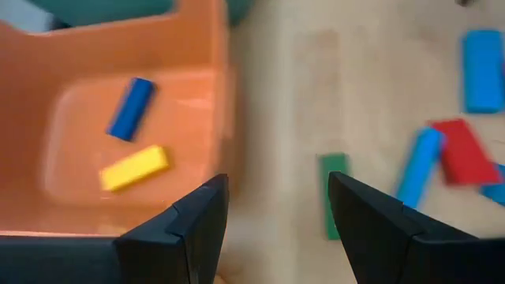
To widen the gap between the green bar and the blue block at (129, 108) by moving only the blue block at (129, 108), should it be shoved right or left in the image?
left

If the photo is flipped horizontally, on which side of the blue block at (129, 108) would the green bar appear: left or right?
left

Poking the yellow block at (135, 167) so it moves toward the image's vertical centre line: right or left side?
left

